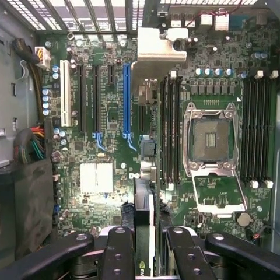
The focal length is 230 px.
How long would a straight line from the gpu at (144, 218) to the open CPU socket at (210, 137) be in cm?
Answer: approximately 21.6 cm
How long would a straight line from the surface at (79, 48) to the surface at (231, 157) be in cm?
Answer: approximately 25.5 cm
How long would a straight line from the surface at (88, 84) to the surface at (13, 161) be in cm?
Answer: approximately 13.7 cm
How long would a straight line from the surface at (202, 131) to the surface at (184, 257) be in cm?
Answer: approximately 25.2 cm
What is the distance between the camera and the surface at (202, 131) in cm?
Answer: approximately 31.9 cm
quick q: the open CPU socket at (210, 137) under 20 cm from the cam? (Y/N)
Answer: N
